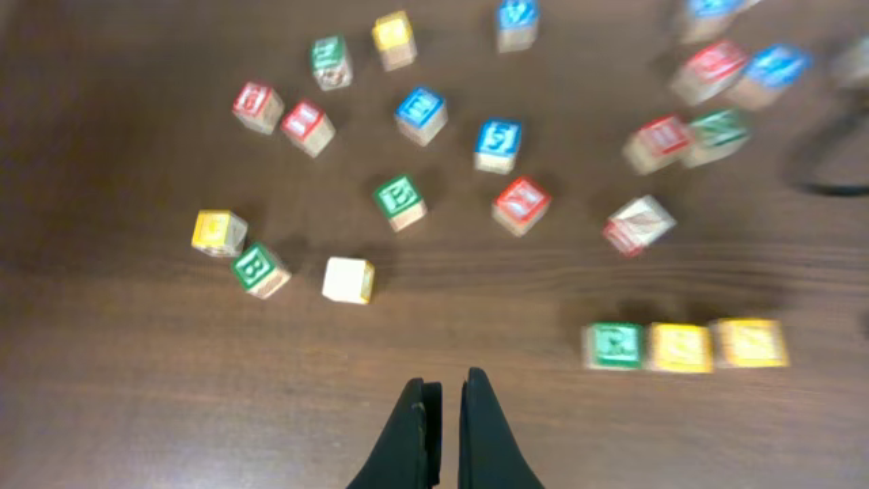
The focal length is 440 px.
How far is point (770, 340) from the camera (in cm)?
29.1
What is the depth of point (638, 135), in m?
0.356
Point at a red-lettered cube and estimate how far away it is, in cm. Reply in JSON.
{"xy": [520, 205], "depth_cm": 34.6}
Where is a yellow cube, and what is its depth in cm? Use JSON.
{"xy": [680, 355], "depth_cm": 29.5}
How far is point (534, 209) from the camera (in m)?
0.341
